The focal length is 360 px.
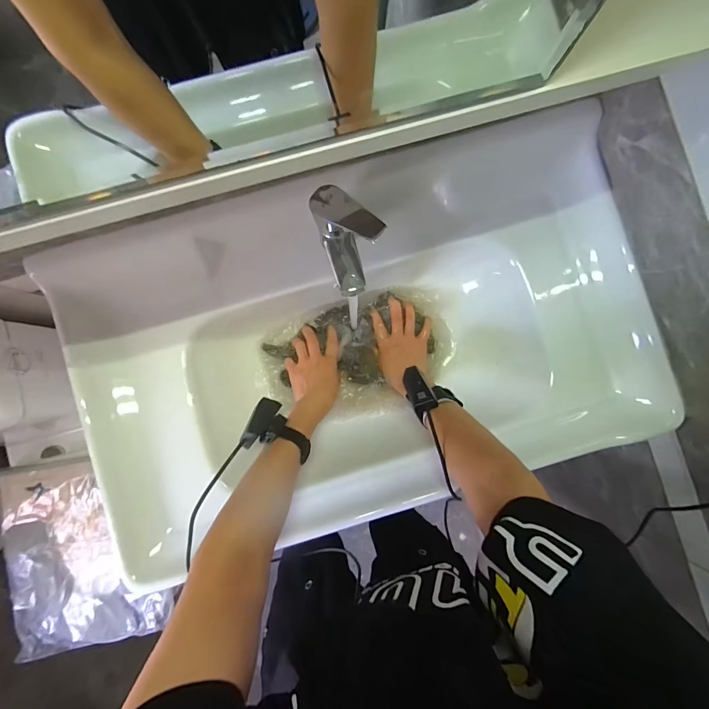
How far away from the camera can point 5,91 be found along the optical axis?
151.0cm

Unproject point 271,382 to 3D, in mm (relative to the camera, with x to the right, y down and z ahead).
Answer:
(-149, 50, 638)

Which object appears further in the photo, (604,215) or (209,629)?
(604,215)

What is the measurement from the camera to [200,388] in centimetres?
55.7

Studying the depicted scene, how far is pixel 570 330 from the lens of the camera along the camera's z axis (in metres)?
0.57

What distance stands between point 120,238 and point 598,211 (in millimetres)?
698

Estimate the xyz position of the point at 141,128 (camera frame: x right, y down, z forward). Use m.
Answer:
(-0.249, -0.265, 0.416)

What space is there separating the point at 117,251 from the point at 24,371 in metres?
0.29

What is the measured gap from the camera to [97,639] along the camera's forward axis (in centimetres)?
85.7

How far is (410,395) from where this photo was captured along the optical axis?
1.646ft

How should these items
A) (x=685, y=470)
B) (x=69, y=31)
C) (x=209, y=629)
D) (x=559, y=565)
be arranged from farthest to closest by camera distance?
(x=685, y=470) → (x=69, y=31) → (x=209, y=629) → (x=559, y=565)

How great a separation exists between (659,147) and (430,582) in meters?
0.58

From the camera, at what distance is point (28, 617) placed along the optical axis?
850 millimetres

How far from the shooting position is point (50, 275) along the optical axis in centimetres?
49.1

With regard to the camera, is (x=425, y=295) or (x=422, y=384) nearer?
(x=422, y=384)

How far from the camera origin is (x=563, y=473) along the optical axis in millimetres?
890

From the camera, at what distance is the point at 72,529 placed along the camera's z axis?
33.98 inches

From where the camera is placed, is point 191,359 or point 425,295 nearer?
point 191,359

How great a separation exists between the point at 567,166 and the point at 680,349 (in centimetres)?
31.0

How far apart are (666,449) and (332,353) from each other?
577 millimetres

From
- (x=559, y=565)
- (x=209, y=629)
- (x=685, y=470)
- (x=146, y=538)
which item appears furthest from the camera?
(x=685, y=470)

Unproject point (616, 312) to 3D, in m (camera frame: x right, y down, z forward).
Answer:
(0.402, -0.065, 0.547)

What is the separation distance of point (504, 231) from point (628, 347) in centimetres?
26.2
